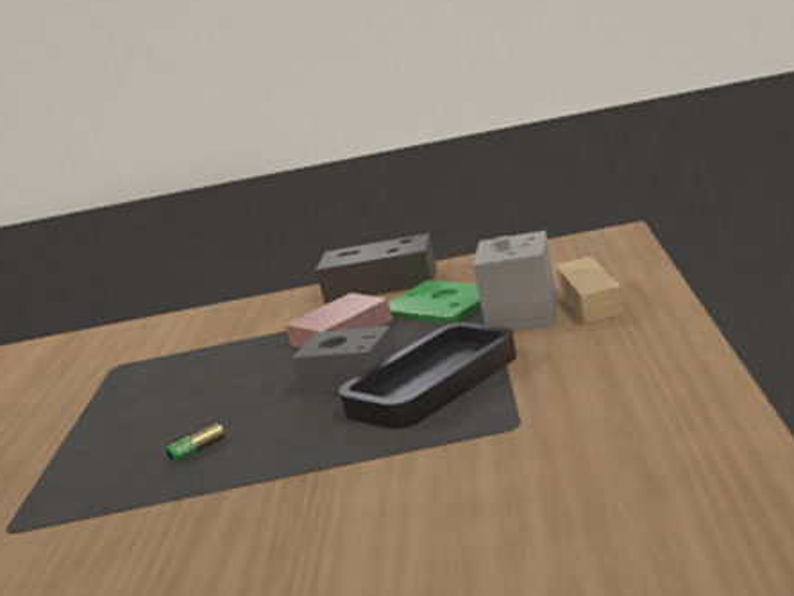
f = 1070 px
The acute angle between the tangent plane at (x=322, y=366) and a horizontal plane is 90 degrees.
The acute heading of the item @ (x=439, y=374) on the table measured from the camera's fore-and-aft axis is 49 degrees.
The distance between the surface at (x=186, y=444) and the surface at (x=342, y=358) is 0.158m.
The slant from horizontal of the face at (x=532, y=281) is 90 degrees.
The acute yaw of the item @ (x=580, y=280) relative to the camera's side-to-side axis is 85 degrees.
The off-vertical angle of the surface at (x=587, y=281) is 90 degrees.
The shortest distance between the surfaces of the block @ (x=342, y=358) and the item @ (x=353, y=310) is 0.036m.
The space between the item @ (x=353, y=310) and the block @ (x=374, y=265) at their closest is 0.059m.
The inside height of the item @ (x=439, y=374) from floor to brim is 0.016m.
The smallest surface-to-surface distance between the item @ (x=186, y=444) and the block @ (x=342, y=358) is 0.090m.
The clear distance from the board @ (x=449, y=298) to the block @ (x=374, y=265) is 0.008m.
